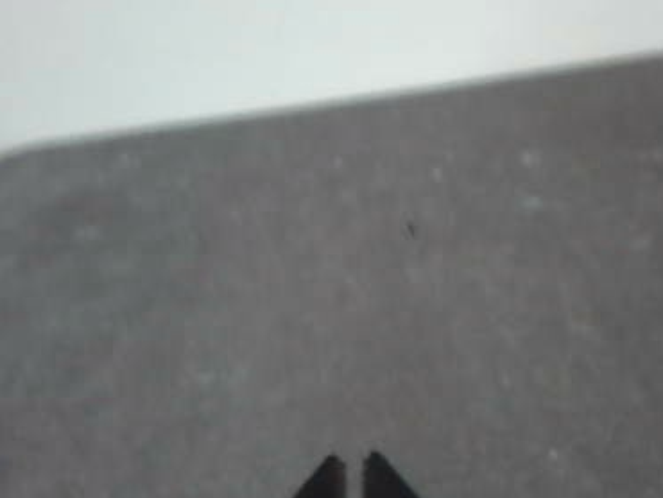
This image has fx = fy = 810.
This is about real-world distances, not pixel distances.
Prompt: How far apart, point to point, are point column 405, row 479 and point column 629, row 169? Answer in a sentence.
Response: Measured point to point, point column 405, row 479 and point column 629, row 169 are 30 centimetres apart.

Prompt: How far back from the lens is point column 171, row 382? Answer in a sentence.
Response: The camera is separated from point column 171, row 382 by 38 centimetres.

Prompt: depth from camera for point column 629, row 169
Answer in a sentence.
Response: The distance between the camera and point column 629, row 169 comes out to 52 centimetres.

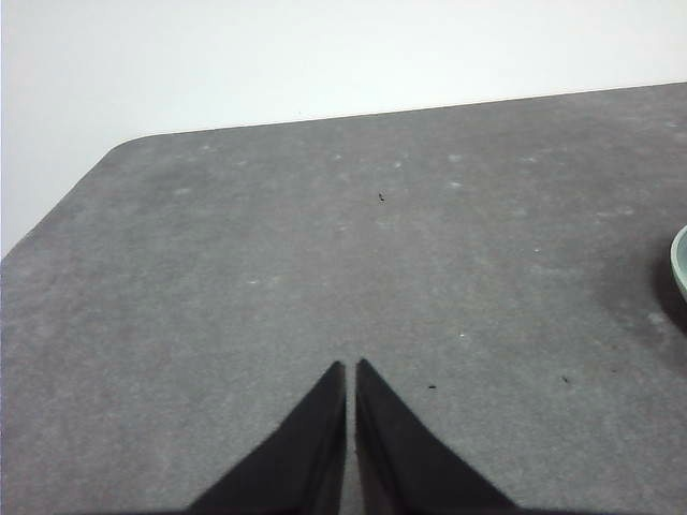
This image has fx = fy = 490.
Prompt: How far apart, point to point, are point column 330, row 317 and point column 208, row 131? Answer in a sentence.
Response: Measured point to point, point column 330, row 317 and point column 208, row 131 are 48 centimetres apart.

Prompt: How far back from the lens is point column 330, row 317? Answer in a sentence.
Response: The camera is separated from point column 330, row 317 by 33 centimetres.

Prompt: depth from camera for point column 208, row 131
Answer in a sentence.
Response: The distance between the camera and point column 208, row 131 comes out to 70 centimetres.

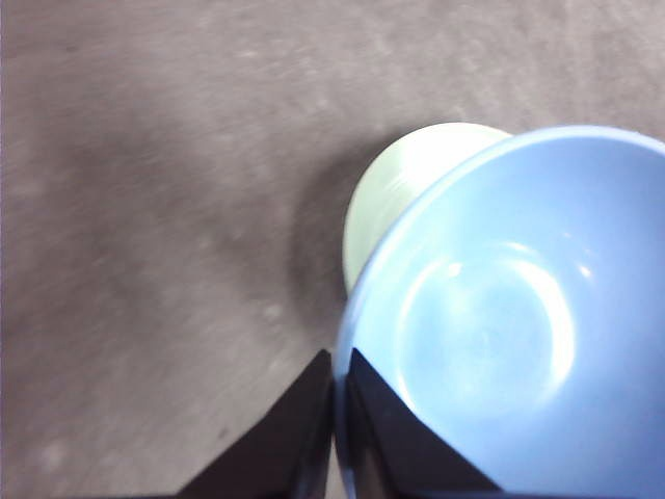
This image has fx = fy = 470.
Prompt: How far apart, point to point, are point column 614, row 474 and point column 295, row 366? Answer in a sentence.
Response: Measured point to point, point column 614, row 474 and point column 295, row 366 are 17 centimetres apart.

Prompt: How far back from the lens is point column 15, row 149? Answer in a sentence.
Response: The camera is separated from point column 15, row 149 by 26 centimetres.

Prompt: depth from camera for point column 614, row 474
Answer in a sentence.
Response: The distance between the camera and point column 614, row 474 comes out to 16 centimetres.

